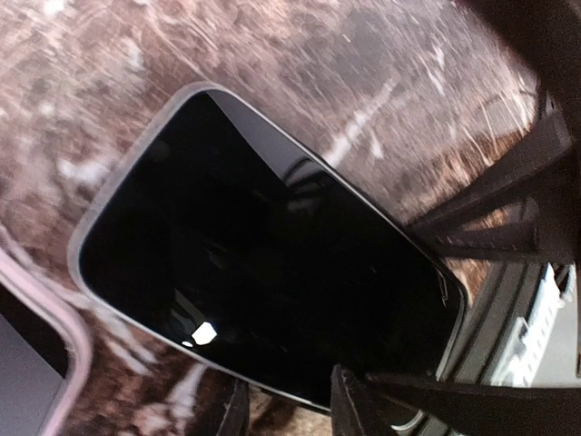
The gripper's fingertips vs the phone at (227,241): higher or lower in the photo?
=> lower
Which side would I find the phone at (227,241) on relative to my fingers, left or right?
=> left
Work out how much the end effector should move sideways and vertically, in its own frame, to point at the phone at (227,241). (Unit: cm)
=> left by 2.0 / up by 4.2
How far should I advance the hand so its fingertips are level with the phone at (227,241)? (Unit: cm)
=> 2.1
